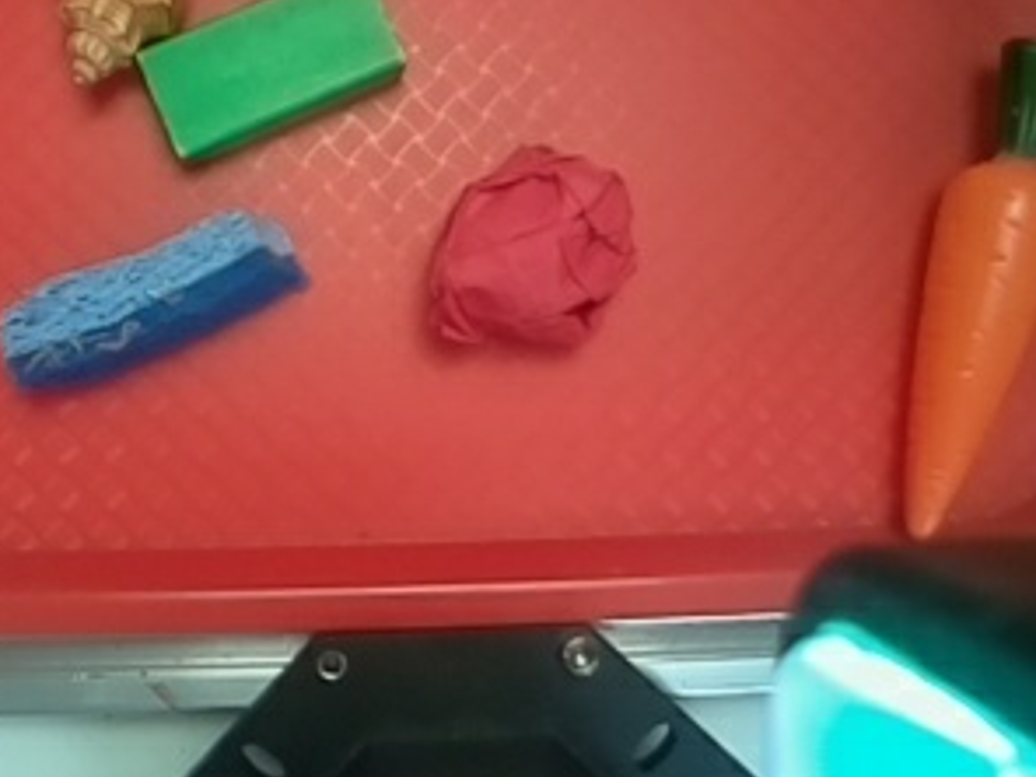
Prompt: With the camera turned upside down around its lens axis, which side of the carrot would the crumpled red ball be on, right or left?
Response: right

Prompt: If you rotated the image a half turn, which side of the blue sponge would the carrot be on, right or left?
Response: left

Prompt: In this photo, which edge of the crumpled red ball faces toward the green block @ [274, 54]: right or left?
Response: left

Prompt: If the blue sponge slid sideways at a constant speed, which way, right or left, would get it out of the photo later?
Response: right

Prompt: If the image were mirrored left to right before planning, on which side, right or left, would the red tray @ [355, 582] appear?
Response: right

